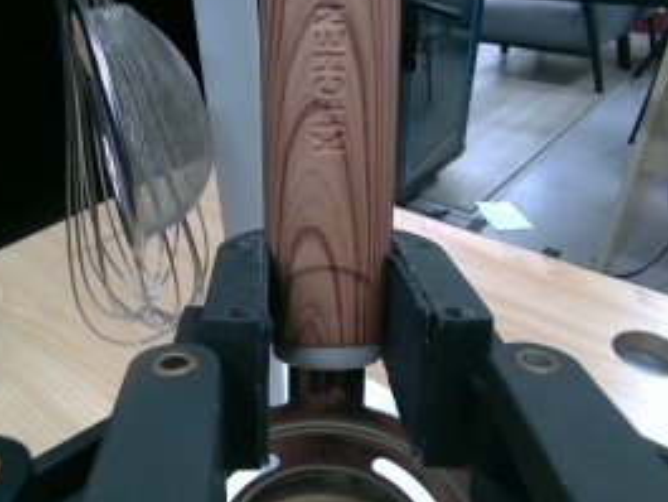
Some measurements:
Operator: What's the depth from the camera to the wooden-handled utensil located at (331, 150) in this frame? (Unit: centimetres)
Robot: Roughly 8.9 centimetres.
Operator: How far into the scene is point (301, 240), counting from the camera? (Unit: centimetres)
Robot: Roughly 9.1 centimetres.
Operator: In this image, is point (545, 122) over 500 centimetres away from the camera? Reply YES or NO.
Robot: NO.
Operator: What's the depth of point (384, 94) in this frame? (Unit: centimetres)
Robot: Roughly 9.0 centimetres.
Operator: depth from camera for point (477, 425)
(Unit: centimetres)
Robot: Roughly 7.6 centimetres.
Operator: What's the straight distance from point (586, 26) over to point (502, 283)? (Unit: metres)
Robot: Roughly 2.773 metres.
